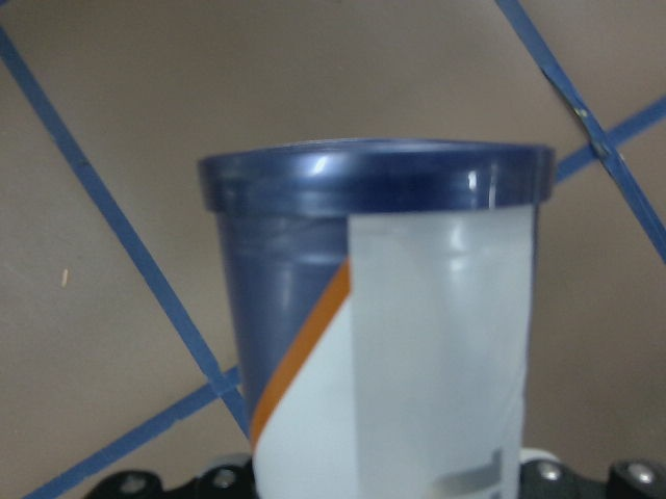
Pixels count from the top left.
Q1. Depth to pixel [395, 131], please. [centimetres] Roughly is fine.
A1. About 26cm

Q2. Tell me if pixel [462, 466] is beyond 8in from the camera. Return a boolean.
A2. False

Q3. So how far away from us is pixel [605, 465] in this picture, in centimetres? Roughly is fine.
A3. About 26cm

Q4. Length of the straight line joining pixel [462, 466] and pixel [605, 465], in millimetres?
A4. About 215mm

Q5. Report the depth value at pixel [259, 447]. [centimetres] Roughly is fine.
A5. About 11cm

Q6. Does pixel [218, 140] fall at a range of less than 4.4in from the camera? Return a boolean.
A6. False

